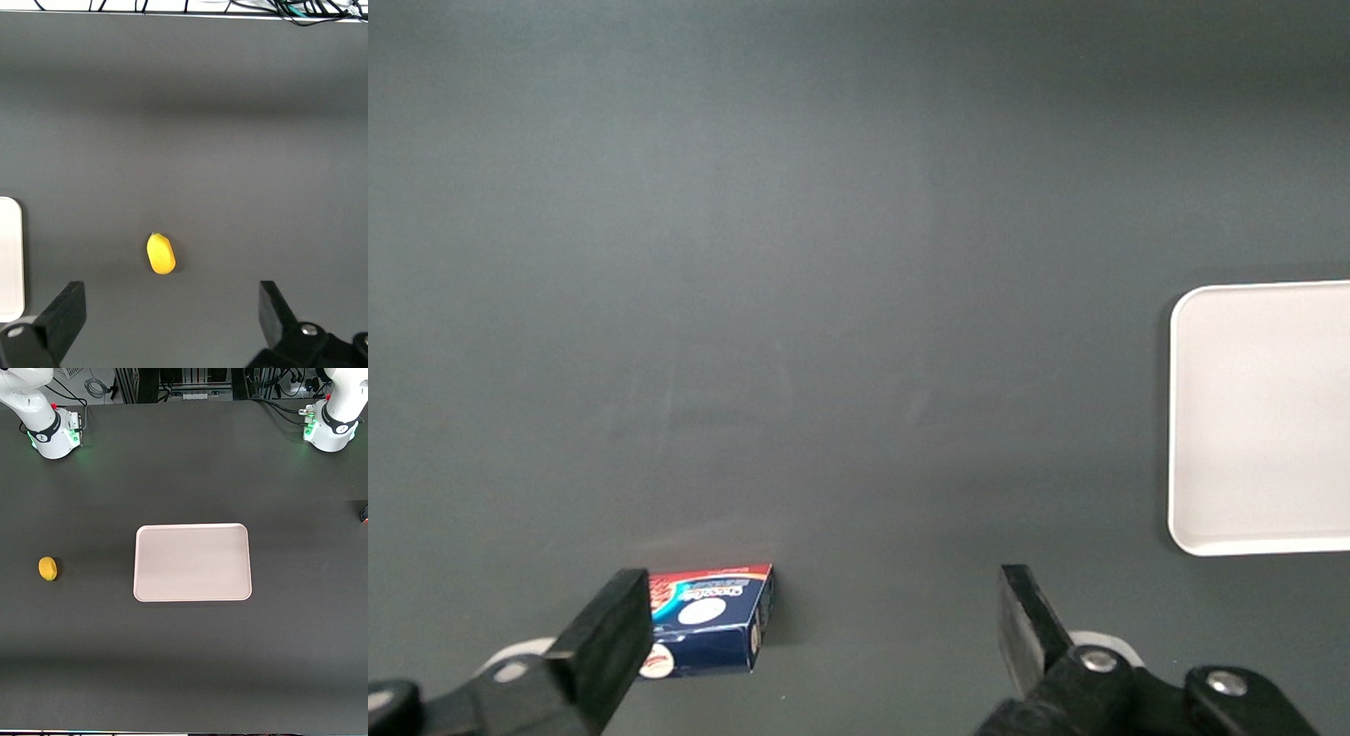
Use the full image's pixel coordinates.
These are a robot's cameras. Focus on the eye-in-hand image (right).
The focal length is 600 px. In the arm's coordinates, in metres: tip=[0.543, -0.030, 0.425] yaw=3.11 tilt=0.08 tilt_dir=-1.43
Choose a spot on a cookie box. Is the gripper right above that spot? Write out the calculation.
Cookie box: at (710, 622)
Spot straight below the gripper: (855, 394)
Offset right in the image: about -0.121 m
Offset up in the image: about -0.181 m
Image right, in the arm's axes = (cos(yaw), sin(yaw)) = (cos(3.11), sin(3.11)) = (-1.000, 0.032)
Image up, in the arm's axes = (-sin(yaw), cos(yaw)) = (-0.032, -1.000)
Move = offset right * image right + offset up * image up = -0.121 * (-1.000, 0.032) + (-0.181) * (-0.032, -1.000) = (0.127, 0.177) m
New position = tip + move = (0.543, -0.030) + (0.127, 0.177) = (0.670, 0.147) m
Length of the move = sqrt(0.127^2 + 0.177^2) = 0.218 m
Lined up (within 0.02 m)? 0.218 >= 0.02, so no
